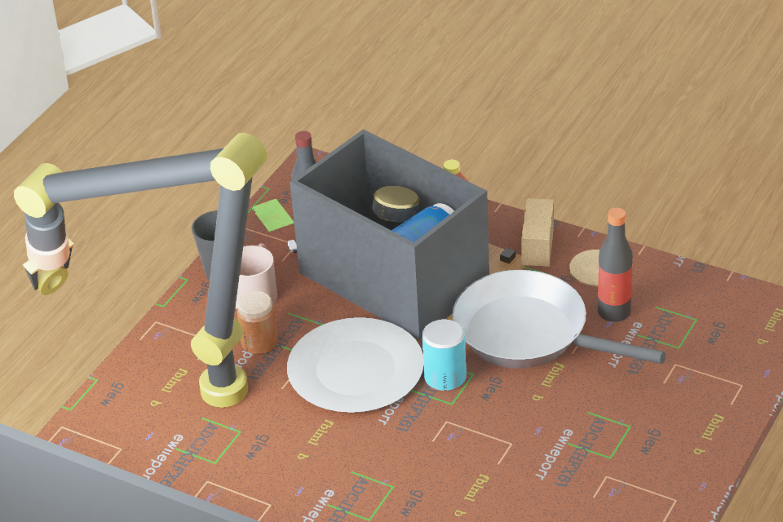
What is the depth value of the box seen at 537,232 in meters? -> 3.89
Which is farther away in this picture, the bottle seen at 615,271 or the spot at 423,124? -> spot at 423,124
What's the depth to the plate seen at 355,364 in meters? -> 3.73
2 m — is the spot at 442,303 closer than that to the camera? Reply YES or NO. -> NO.
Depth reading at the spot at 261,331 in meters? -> 3.73
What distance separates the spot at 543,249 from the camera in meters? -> 3.88
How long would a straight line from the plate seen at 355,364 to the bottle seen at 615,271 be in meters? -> 0.49
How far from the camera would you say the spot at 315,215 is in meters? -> 3.79
